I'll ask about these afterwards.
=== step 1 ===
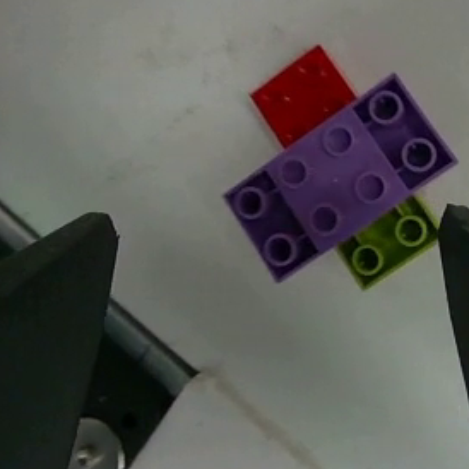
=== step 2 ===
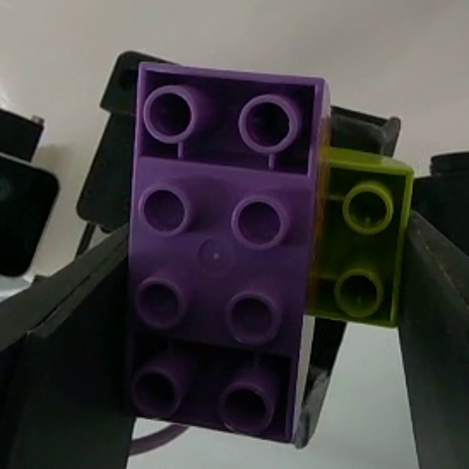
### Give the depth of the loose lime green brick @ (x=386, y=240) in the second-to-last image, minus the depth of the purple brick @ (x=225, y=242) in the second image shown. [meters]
0.095

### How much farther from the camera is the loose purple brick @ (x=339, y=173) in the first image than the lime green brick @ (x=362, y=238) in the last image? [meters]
0.063

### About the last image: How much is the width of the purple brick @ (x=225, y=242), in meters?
0.031

